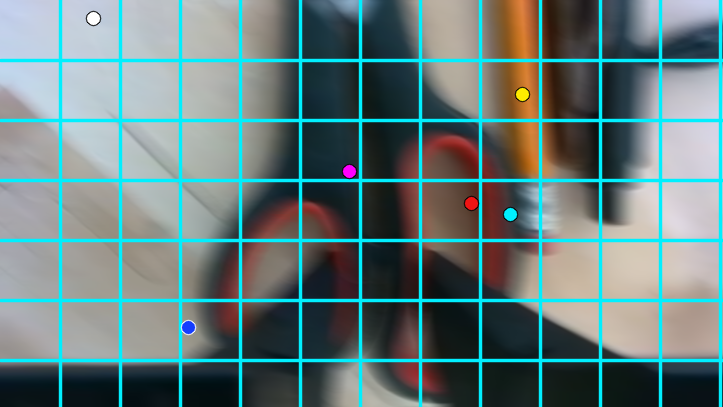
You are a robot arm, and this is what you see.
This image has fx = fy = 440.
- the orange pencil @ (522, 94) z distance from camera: 8.9 cm
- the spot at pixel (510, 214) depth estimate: 9.5 cm
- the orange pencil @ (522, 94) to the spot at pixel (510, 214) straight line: 2.5 cm
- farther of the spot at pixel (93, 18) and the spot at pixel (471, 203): the spot at pixel (471, 203)
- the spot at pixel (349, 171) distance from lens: 8.6 cm
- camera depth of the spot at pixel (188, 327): 9.0 cm
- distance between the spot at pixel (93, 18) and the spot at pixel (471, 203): 8.3 cm
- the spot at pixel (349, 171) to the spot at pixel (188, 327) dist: 4.7 cm
